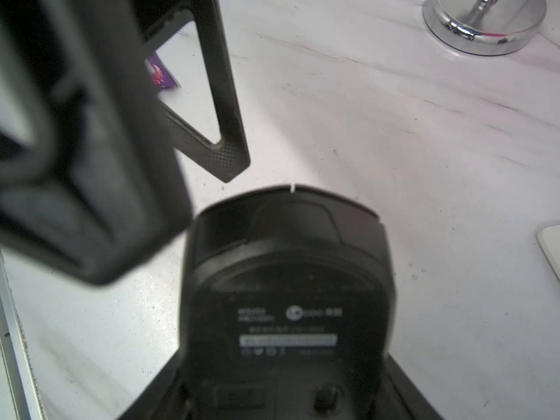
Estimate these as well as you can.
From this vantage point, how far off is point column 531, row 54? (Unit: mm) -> Its depth is about 320 mm.
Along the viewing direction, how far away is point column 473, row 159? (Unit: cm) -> It's about 26.9 cm away.
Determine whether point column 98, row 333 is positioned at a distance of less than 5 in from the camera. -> Nope
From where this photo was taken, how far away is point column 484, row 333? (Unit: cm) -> Roughly 21.0 cm.
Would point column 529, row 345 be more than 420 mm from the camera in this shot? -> Nope
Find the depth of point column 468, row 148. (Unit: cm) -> I'd say 27.4 cm.
